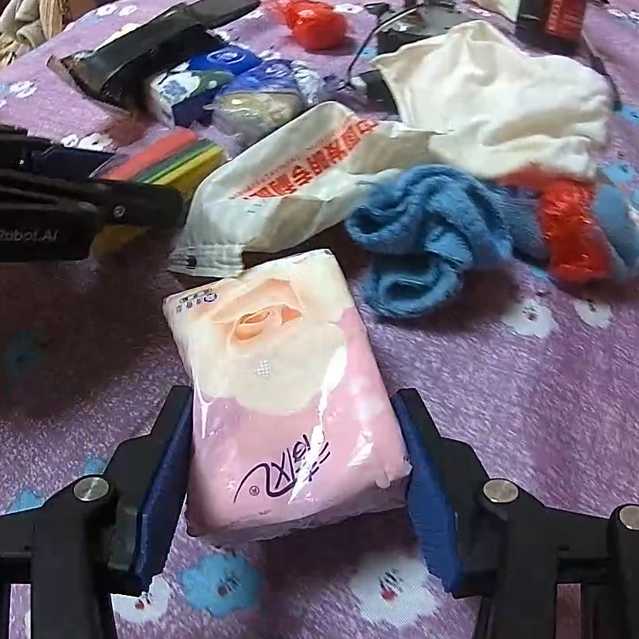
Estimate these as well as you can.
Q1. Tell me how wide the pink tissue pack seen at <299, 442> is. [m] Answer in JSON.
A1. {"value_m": 0.046}

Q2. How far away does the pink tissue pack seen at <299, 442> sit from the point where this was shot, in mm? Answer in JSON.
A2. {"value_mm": 103}

